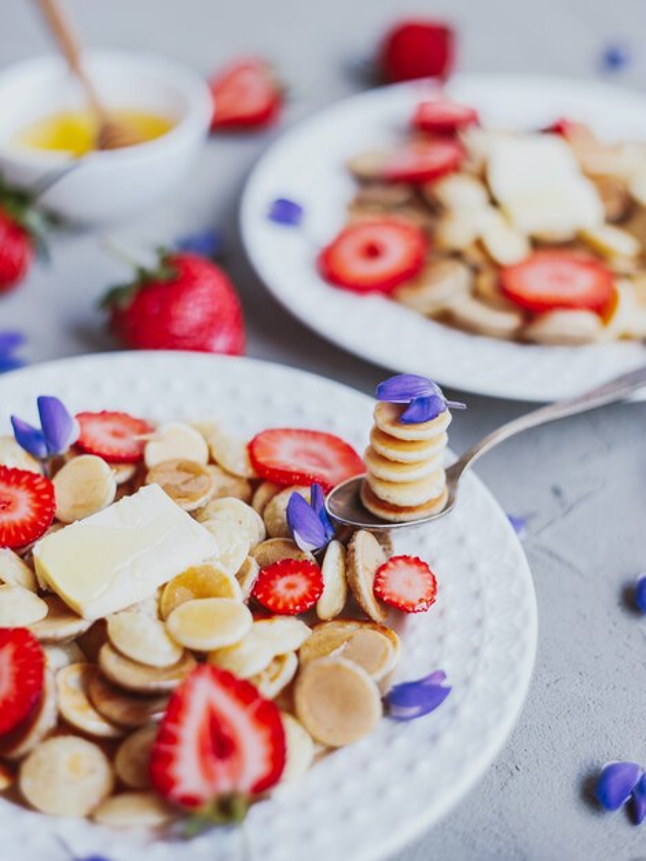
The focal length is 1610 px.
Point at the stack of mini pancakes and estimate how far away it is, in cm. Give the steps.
Pixel: (406, 465)
Edge pixels: (402, 520), (406, 405)
Size in pixels = √((406 − 402)² + (520 − 405)²) = 115 px
True size ≈ 3.2 cm
Depth = focal length × true size ÷ size in pixels = 1610 × 3.2 ÷ 115 = 44.8 cm
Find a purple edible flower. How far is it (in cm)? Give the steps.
Pixel: (415, 398)
Edge pixels: (378, 385), (465, 409)
Size in pixels = √((465 − 378)² + (409 − 385)²) = 90 px
True size ≈ 2.4 cm
Depth = focal length × true size ÷ size in pixels = 1610 × 2.4 ÷ 90 = 42.9 cm
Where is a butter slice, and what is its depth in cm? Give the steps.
Pixel: (121, 553)
Edge pixels: (43, 581), (201, 526)
Size in pixels = √((201 − 43)² + (581 − 526)²) = 167 px
True size ≈ 4.4 cm
Depth = focal length × true size ÷ size in pixels = 1610 × 4.4 ÷ 167 = 42.4 cm
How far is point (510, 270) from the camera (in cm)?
54.8
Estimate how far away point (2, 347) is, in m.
0.551
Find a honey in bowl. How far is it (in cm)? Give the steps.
Pixel: (87, 129)
Edge pixels: (14, 138), (172, 121)
Size in pixels = √((172 − 14)² + (138 − 121)²) = 159 px
True size ≈ 6.2 cm
Depth = focal length × true size ÷ size in pixels = 1610 × 6.2 ÷ 159 = 62.8 cm
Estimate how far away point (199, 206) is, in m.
0.634
